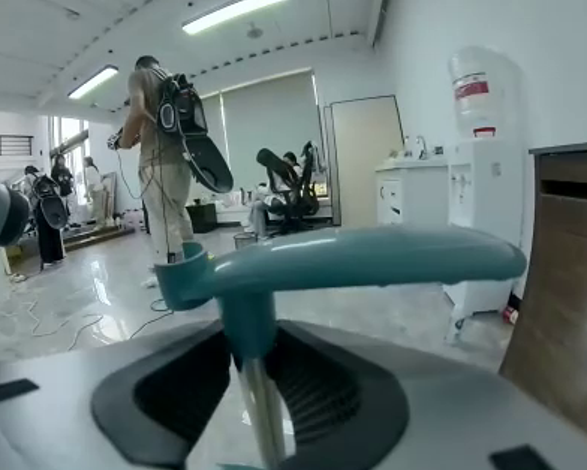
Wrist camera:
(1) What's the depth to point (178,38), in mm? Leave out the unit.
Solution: 2136
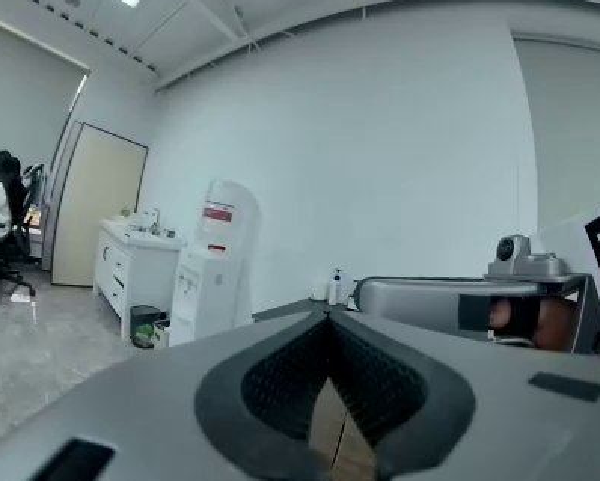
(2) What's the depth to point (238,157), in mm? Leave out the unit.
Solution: 1719
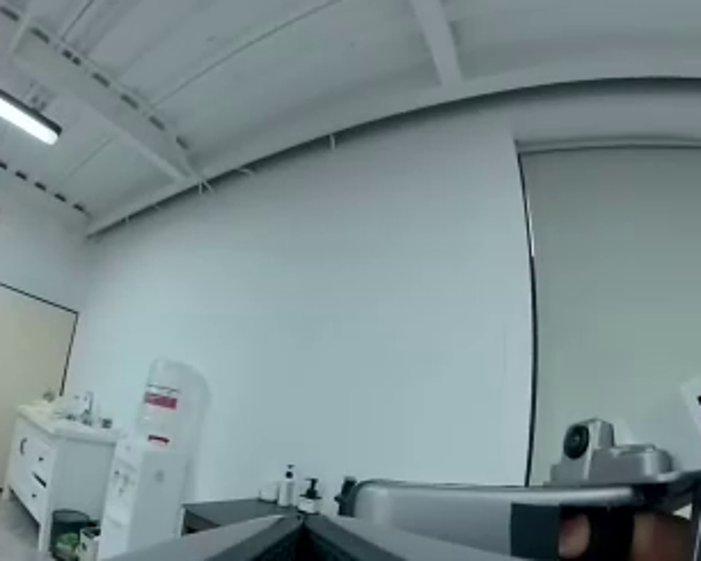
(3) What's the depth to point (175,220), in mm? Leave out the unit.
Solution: 2745
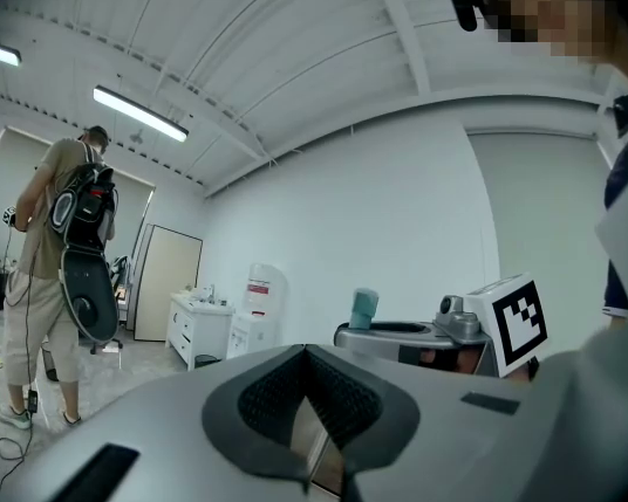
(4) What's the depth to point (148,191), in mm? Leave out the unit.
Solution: 2542
